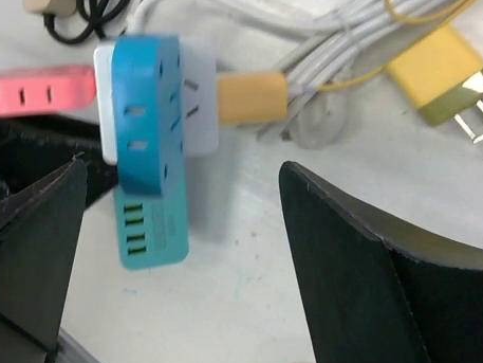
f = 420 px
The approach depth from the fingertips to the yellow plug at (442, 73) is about 0.083 m.
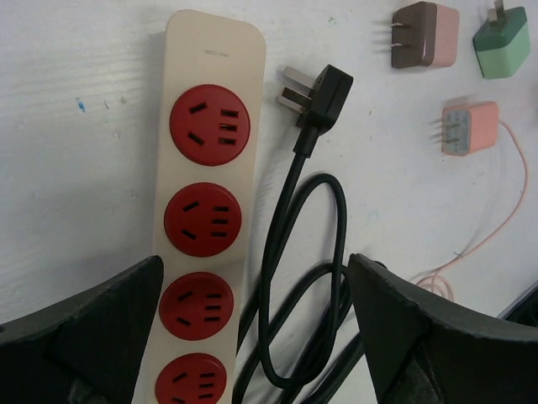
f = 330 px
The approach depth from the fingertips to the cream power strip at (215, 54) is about 0.067 m.
